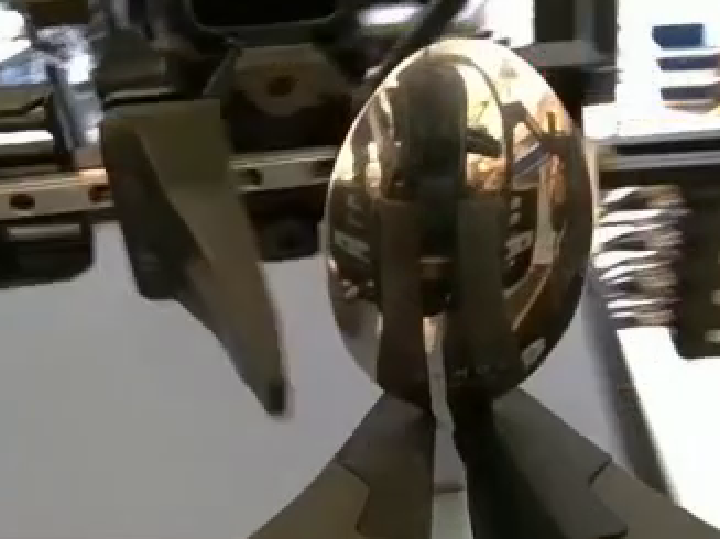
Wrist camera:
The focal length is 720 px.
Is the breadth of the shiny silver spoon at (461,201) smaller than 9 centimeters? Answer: Yes.
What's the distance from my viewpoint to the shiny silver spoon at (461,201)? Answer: 0.087 meters.
